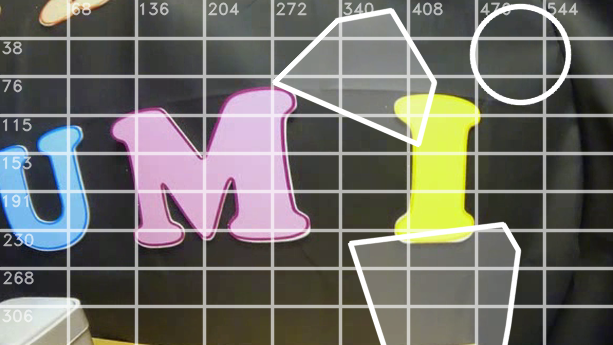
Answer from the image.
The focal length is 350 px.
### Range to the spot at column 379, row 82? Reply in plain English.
The camera is 548mm from the spot at column 379, row 82.

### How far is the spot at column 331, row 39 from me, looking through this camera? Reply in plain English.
It's roughly 550mm from the lens.

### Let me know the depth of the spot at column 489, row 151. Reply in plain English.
That's 547mm.

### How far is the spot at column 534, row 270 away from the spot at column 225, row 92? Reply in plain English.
That's roughly 703mm.

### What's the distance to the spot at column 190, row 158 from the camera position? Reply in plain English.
578mm, roughly.

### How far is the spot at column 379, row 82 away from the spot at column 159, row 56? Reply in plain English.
Estimated: 397mm.

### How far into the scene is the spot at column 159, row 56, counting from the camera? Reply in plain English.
About 574mm from the camera.

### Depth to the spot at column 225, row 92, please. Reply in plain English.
It's 568mm away.

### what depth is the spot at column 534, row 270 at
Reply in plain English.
Its depth is about 560mm.

